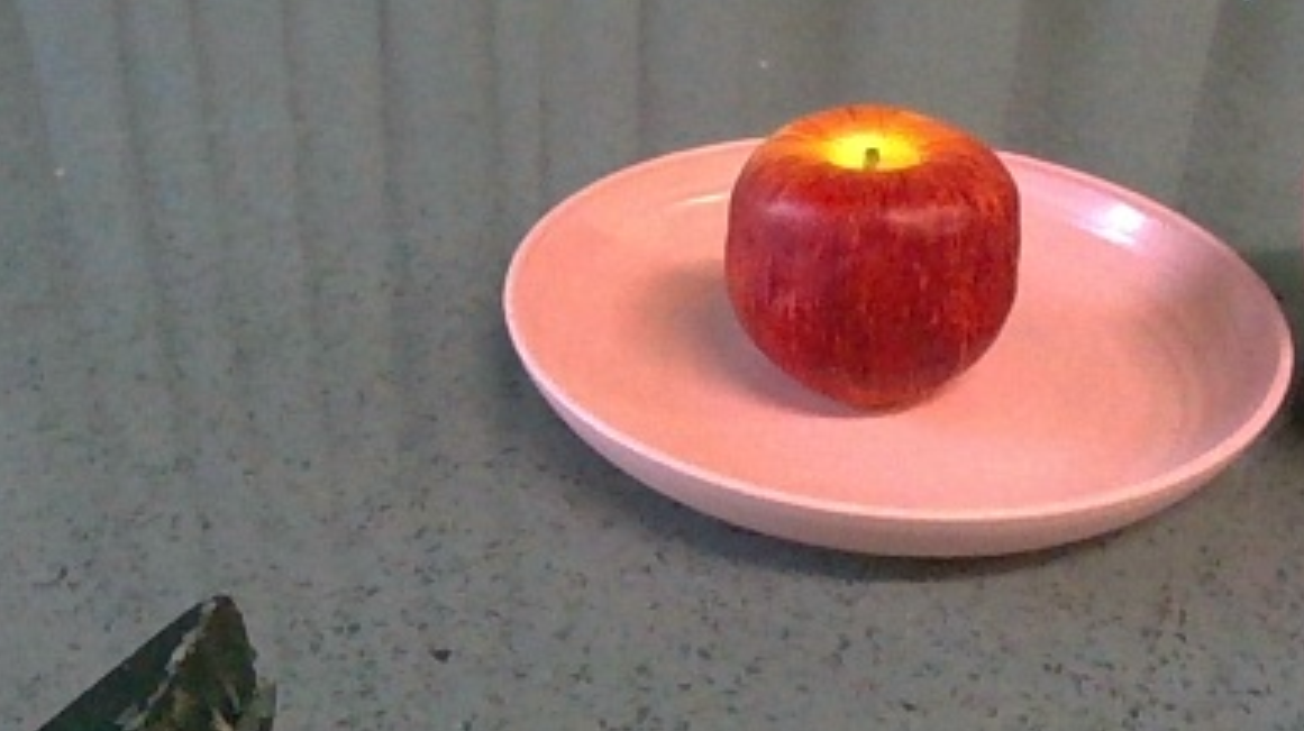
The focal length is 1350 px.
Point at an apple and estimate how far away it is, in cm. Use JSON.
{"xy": [874, 257], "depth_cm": 29.8}
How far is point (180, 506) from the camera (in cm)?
30.8
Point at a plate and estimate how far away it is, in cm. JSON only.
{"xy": [1110, 419], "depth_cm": 33.1}
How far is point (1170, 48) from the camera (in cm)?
60.8
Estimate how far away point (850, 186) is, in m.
0.303
